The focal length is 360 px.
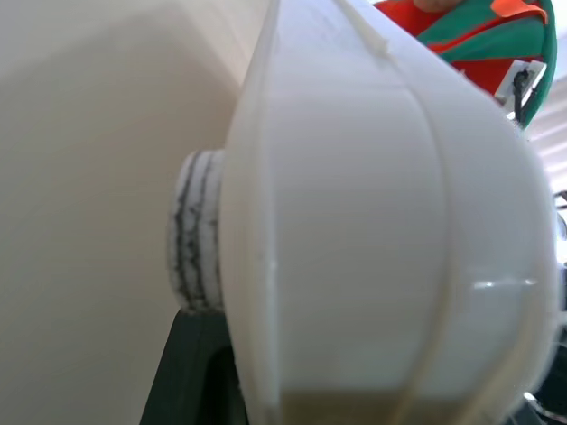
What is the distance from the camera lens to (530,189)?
0.217 ft

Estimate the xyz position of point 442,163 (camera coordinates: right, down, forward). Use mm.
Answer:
(30, -9, 66)

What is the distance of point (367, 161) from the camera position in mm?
67

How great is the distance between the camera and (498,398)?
0.211ft

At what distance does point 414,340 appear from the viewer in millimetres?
65

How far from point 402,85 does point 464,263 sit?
0.124ft

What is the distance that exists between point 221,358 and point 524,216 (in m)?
0.064

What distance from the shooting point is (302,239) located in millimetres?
62

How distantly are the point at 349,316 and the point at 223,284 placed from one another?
2.4 centimetres

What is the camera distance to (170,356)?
70 mm

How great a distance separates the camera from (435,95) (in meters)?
0.075

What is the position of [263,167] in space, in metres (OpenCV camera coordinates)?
(-0.004, -0.008, 0.065)

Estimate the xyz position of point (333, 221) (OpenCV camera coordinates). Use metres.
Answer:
(0.009, 0.002, 0.064)

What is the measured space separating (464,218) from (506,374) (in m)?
0.030

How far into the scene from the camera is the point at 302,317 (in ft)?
0.208

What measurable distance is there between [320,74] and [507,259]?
0.051 metres

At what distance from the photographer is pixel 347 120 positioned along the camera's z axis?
0.070 m

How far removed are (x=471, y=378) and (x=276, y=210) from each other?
0.157ft
